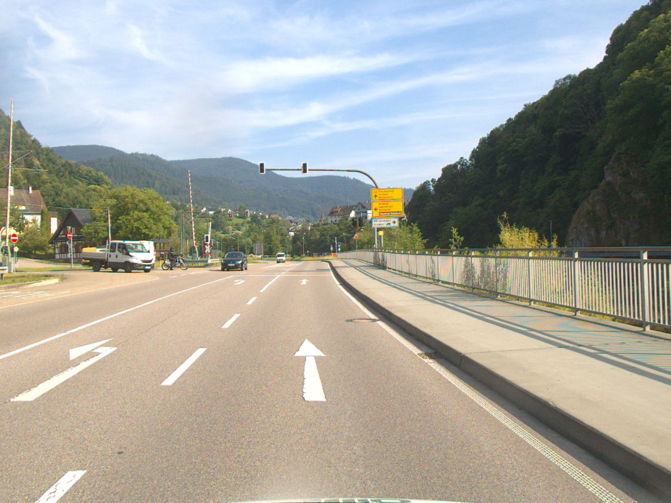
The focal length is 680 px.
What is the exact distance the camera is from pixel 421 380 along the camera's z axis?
809 centimetres

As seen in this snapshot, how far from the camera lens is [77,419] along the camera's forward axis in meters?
6.19

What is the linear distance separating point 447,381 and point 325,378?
4.81 ft

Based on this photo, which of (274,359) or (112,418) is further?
(274,359)

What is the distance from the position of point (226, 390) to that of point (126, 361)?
8.54 ft

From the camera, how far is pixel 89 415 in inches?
250

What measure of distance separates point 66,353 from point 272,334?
3919 millimetres

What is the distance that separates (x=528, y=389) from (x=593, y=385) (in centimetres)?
63

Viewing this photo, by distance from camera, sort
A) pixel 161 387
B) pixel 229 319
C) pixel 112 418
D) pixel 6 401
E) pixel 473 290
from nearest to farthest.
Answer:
pixel 112 418 < pixel 6 401 < pixel 161 387 < pixel 229 319 < pixel 473 290

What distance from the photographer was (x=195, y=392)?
746 centimetres

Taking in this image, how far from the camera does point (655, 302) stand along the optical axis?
9.96 metres

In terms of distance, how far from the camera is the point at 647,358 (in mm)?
8085

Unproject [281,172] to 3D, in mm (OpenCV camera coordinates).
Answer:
(-3774, -5289, 47306)

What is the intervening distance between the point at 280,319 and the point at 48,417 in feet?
30.6

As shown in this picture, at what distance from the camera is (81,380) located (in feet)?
26.3

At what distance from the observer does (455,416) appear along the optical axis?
21.1 feet

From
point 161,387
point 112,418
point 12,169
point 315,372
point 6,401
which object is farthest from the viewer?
point 12,169

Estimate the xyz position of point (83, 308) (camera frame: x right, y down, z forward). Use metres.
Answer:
(-7.02, 1.52, 18.72)

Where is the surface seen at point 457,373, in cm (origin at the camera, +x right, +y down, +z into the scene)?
(155, 148, 866)

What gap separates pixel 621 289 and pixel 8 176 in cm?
4594

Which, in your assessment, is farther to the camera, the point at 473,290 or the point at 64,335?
the point at 473,290

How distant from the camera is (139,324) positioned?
14.5 meters

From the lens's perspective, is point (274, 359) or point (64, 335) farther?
point (64, 335)
